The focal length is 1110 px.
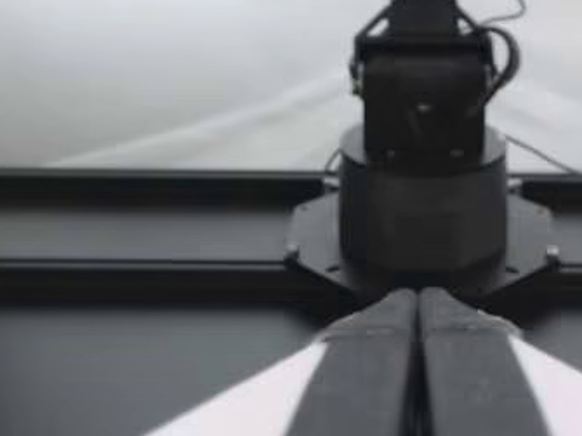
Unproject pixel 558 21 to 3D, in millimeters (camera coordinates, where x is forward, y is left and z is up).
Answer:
(953, -232, 172)

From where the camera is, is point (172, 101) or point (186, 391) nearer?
point (186, 391)

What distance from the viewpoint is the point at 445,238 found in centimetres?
74.2

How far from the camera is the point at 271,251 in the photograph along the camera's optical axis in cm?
85.5

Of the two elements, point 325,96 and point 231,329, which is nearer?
point 231,329

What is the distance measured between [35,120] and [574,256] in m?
0.510

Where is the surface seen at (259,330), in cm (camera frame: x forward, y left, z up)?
(75.0, 2.1, -7.6)

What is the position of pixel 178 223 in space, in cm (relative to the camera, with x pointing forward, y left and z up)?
(90.7, 9.0, -0.4)

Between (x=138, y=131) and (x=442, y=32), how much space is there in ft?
1.400

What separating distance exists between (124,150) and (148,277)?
0.267 metres

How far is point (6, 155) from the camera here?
105.7cm

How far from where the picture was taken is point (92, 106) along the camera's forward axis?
1037 millimetres

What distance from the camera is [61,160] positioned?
1057 millimetres

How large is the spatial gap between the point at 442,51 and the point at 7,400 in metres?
0.342

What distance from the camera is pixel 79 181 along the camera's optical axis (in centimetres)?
97.0

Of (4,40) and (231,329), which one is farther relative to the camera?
(4,40)

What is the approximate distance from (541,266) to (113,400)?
0.301 meters

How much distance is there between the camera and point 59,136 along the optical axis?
3.448ft

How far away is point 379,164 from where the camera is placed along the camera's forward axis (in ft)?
2.420

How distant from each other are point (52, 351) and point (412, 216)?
0.824ft

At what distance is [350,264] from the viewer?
2.542 feet
